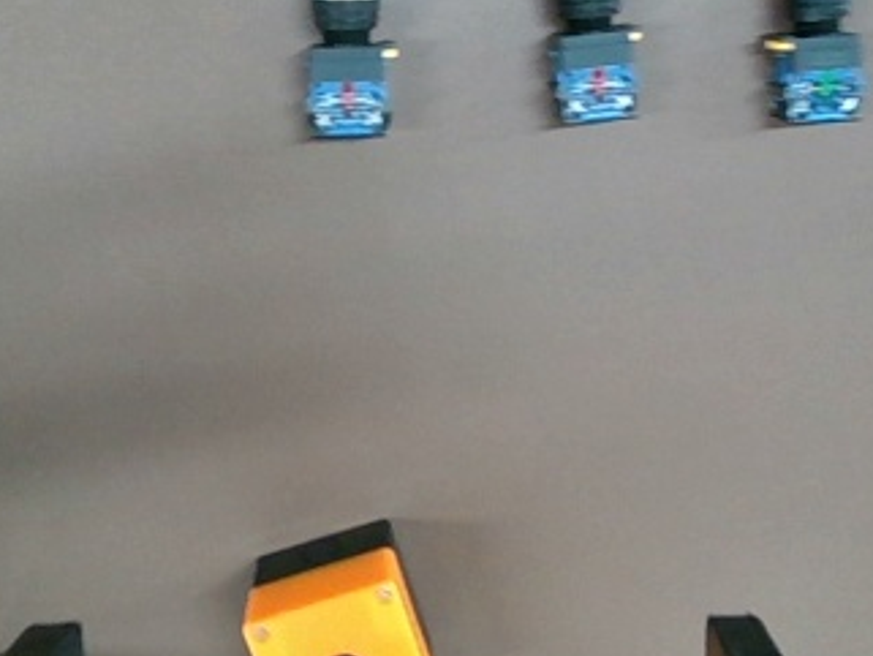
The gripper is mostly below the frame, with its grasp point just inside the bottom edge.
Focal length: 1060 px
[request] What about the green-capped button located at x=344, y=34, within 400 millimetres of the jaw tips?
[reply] yes
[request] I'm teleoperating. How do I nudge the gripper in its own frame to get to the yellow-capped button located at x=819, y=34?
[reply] right 175 millimetres / up 123 millimetres / forward 328 millimetres
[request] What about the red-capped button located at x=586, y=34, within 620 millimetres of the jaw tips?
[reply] yes
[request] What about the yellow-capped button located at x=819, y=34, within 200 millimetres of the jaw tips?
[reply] no
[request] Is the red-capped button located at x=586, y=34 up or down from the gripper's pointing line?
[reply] up
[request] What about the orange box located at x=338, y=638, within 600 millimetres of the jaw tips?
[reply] yes
